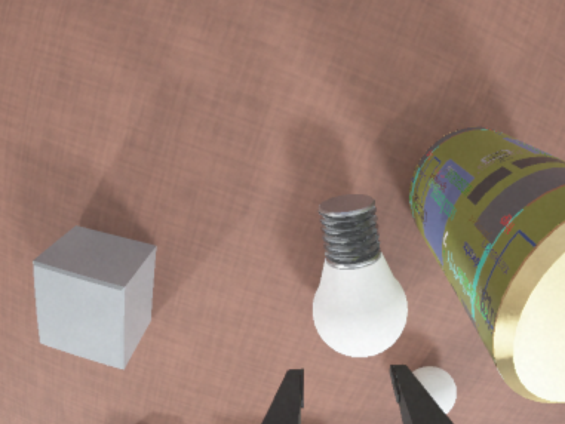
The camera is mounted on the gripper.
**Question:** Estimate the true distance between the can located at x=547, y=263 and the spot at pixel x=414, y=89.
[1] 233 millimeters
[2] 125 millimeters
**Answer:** 2

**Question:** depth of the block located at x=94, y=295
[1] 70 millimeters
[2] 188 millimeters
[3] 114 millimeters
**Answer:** 2

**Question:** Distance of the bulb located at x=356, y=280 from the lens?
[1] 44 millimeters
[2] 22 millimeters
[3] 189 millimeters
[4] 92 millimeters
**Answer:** 3

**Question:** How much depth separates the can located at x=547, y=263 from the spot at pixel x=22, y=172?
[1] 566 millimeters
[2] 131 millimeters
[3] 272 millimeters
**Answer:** 2

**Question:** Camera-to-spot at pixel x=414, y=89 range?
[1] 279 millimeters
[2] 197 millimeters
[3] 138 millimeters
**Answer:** 2

